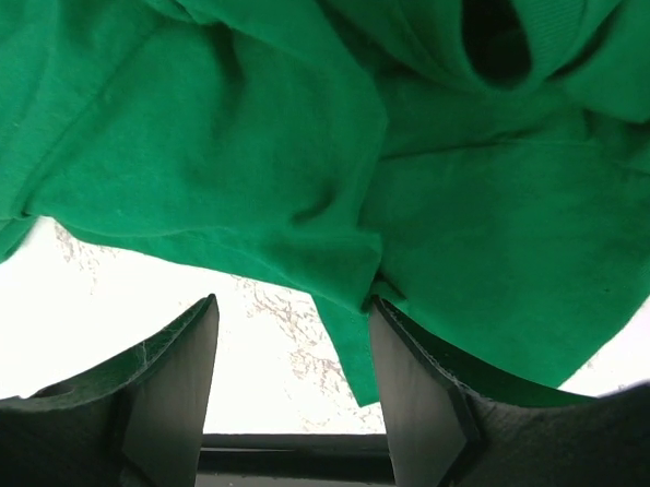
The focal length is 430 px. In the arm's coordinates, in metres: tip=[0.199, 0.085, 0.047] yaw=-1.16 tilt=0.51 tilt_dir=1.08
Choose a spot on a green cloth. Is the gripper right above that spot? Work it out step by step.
Green cloth: pixel (429, 147)
Spot straight below the gripper: (305, 286)
Offset right in the picture ≈ 0.037 m
Offset up in the picture ≈ 0.052 m
Picture right, in the arm's axes = (cos(yaw), sin(yaw)) = (cos(-1.16), sin(-1.16)) = (0.399, -0.917)
Picture up, in the arm's axes = (-sin(yaw), cos(yaw)) = (0.917, 0.399)
Move = offset right * picture right + offset up * picture up = 0.037 * (0.399, -0.917) + 0.052 * (0.917, 0.399) = (0.062, -0.013) m
New position = tip + move = (0.199, 0.085) + (0.062, -0.013) = (0.261, 0.072) m
Length of the move = sqrt(0.062^2 + (-0.013)^2) = 0.063 m
Lined up (within 0.02 m)? 0.063 >= 0.02, so no
